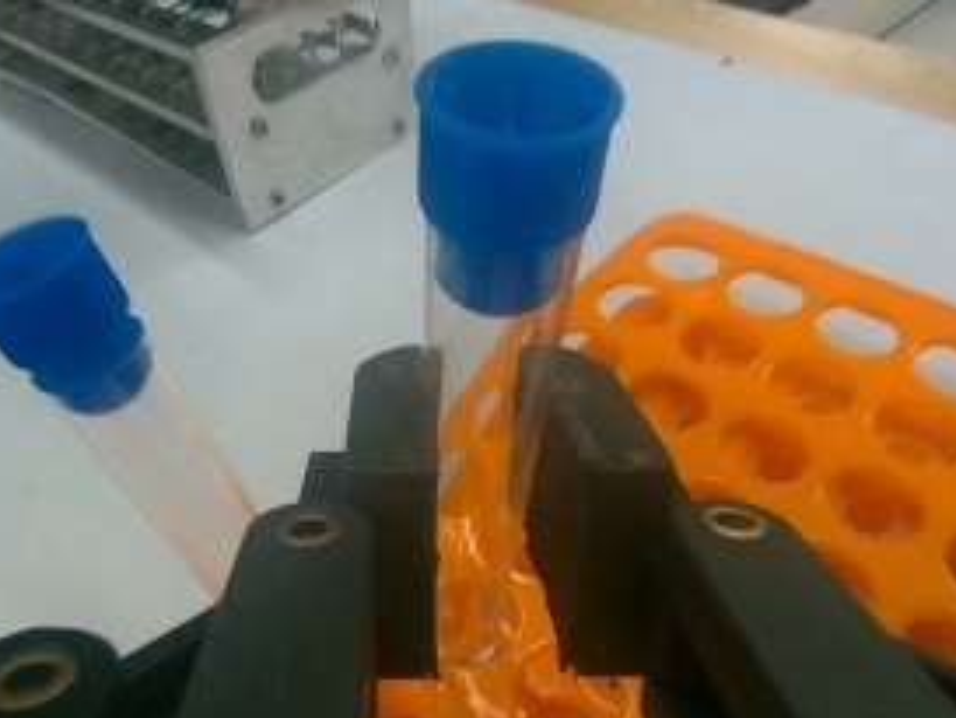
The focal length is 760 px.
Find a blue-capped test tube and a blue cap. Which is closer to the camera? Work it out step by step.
Blue-capped test tube: at (520, 99), depth ≈ 5.6 cm
Blue cap: at (40, 288), depth ≈ 7.9 cm
Depths: 5.6 < 7.9
Closer: blue-capped test tube
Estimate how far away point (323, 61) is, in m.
0.29
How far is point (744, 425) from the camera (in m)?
0.16
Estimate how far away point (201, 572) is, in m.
0.10
